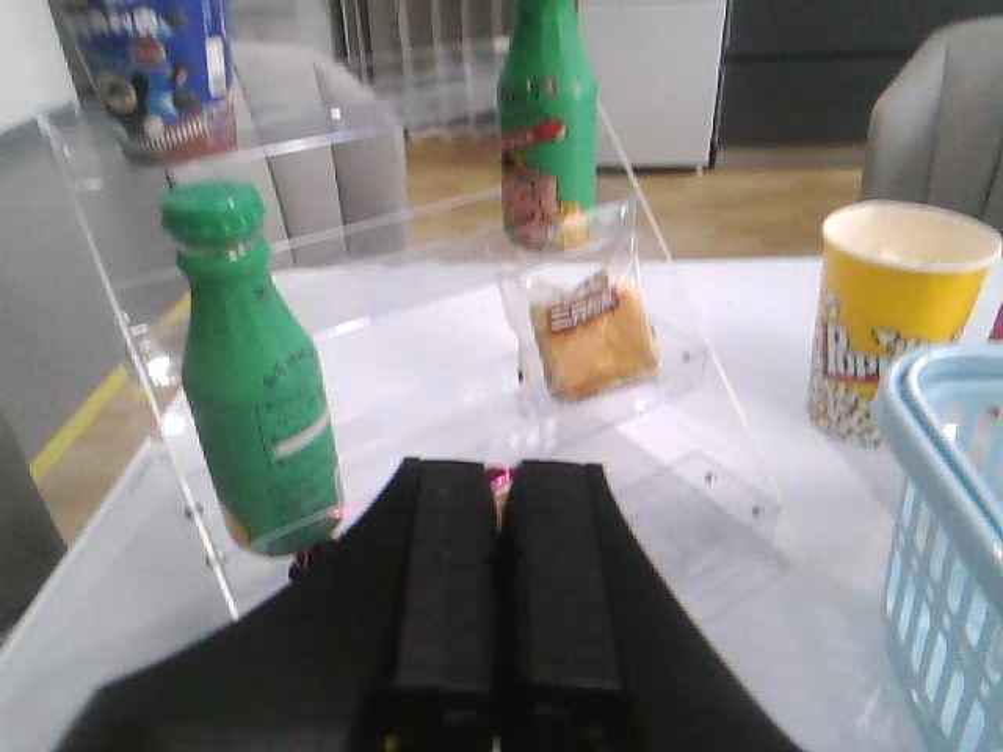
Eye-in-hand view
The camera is 0.416 metres above the work surface.
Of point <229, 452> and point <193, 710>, point <193, 710> is higher.
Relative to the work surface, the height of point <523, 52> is 0.320 metres.
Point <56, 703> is 0.000 metres above the work surface.
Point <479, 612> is 0.349 metres above the work surface.
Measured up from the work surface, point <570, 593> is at 0.350 metres.
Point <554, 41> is 0.326 metres above the work surface.
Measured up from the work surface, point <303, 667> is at 0.356 metres.
